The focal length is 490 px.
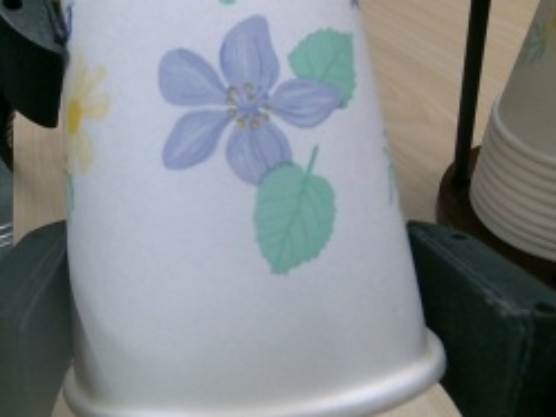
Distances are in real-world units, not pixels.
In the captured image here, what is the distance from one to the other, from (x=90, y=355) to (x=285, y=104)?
47 mm

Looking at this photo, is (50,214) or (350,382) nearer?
(350,382)

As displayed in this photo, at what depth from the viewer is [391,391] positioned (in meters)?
0.071

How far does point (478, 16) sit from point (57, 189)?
0.239 meters

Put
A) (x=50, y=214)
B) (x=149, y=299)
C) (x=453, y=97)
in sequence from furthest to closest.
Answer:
1. (x=453, y=97)
2. (x=50, y=214)
3. (x=149, y=299)

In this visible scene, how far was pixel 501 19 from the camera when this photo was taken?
40.4 cm

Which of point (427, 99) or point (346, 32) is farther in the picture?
point (427, 99)

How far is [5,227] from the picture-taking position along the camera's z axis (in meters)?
1.271

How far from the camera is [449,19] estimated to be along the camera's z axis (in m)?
0.412

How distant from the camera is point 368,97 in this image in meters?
0.079

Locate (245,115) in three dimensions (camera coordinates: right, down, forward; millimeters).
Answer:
(-5, -13, 69)

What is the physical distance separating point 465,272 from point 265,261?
0.112 feet

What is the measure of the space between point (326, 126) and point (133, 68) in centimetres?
2.9

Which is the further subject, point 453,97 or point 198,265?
point 453,97

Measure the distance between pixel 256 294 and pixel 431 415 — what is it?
13.5cm

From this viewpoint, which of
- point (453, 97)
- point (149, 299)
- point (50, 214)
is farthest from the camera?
point (453, 97)

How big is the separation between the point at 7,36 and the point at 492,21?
0.409 m

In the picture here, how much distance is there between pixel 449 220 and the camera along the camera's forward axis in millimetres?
233

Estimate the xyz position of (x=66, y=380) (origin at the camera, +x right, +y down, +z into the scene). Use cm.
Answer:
(-3.4, 2.8, 7.3)

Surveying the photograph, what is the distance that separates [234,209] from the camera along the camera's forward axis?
0.221 ft

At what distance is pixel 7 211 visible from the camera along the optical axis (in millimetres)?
1320

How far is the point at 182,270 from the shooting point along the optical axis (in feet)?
0.217

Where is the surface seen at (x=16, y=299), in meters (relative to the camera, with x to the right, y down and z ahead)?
(-0.037, 0.013, 0.064)
